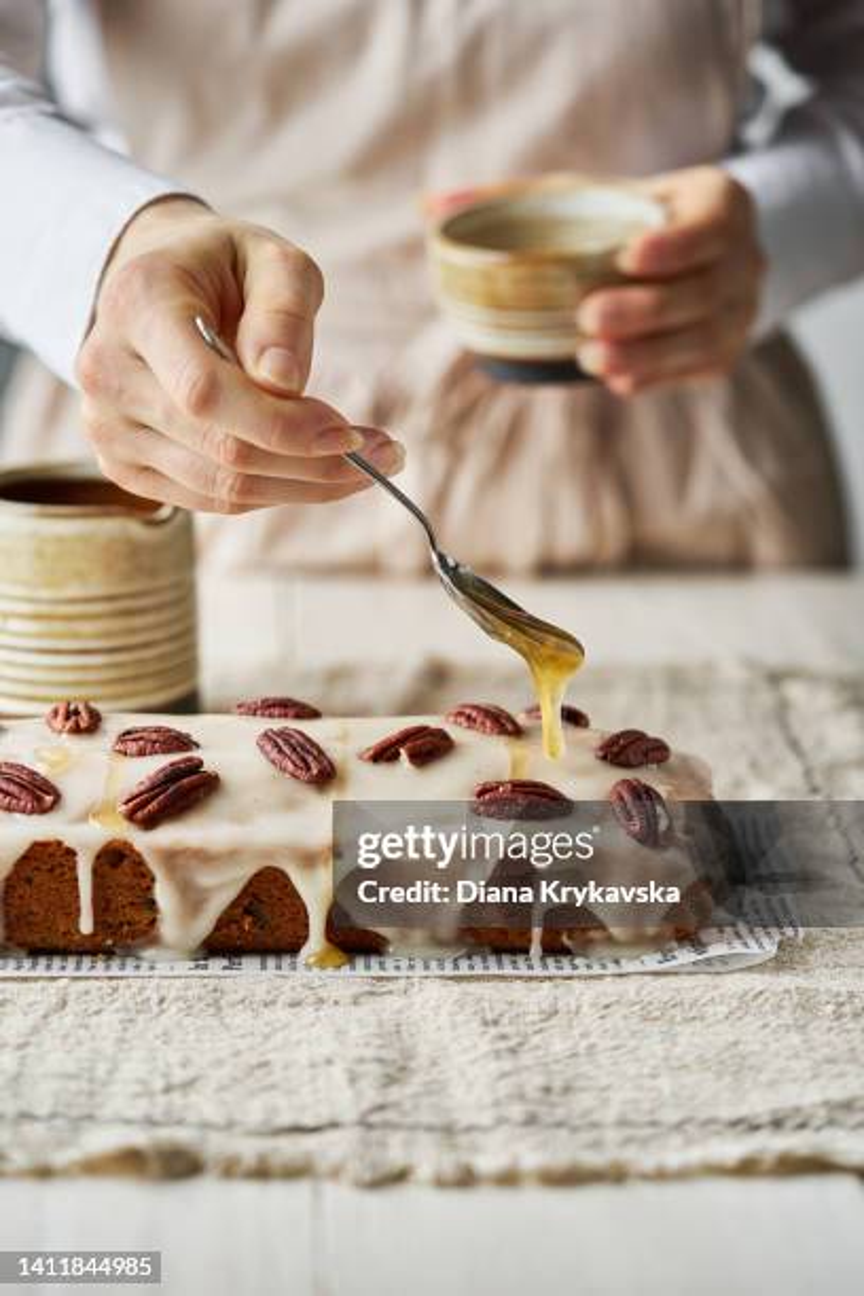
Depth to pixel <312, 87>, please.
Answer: I'd estimate 117.7 cm.
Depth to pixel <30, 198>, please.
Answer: I'd estimate 96.7 cm.
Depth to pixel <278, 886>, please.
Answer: I'd estimate 89.5 cm.
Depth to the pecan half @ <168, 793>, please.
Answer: I'd estimate 88.9 cm.
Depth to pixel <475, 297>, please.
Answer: I'd estimate 105.0 cm.
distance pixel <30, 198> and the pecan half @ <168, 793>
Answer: Roughly 20.8 cm.
